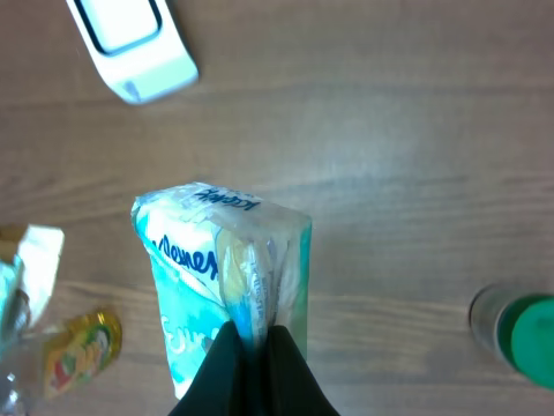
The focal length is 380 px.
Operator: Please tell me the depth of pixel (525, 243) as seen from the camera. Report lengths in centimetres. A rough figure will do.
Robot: Approximately 35 cm.
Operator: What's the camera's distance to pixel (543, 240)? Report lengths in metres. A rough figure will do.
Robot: Estimated at 0.35 m.
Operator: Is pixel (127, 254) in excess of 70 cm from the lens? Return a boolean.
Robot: false
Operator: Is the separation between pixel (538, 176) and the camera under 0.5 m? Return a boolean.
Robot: true
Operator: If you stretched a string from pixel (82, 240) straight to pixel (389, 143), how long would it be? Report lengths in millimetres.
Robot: Approximately 349 mm.
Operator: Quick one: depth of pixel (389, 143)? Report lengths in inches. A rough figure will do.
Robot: Approximately 15 in.
